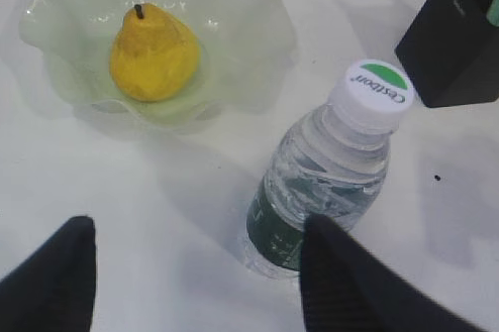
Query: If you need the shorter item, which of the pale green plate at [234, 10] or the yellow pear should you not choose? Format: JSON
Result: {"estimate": "the pale green plate"}
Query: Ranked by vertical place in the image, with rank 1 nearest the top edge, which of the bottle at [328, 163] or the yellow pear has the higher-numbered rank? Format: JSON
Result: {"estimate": "the bottle"}
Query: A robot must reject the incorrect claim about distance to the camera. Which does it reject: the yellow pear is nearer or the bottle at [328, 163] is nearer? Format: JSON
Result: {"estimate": "the yellow pear is nearer"}
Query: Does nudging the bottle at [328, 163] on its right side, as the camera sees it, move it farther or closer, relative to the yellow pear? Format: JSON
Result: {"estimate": "closer"}
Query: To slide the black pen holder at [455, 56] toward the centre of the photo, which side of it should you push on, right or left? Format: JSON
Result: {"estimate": "right"}
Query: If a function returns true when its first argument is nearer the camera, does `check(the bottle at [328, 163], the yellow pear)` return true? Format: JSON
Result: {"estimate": "yes"}
